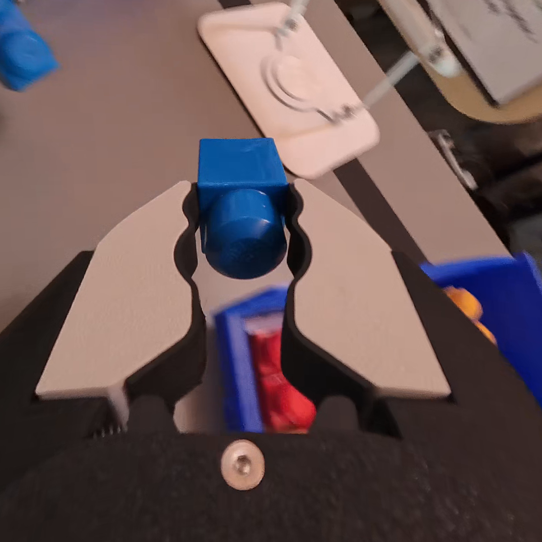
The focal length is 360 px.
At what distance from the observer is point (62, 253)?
270 millimetres

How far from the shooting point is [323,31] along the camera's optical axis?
0.462m

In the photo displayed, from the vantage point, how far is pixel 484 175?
69.67 inches

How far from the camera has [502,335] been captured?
1.304 ft

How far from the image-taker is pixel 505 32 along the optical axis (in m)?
0.243

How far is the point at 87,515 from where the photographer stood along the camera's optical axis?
49 mm

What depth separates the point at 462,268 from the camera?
1.109 feet

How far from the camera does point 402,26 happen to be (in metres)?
0.269

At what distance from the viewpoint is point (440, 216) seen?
48.2cm

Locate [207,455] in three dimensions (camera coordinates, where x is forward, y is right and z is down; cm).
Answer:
(5.5, -0.9, 2.4)

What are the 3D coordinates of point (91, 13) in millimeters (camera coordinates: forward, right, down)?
(312, -182, -262)

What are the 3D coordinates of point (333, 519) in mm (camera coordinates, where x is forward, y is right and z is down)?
(51, 7, 29)
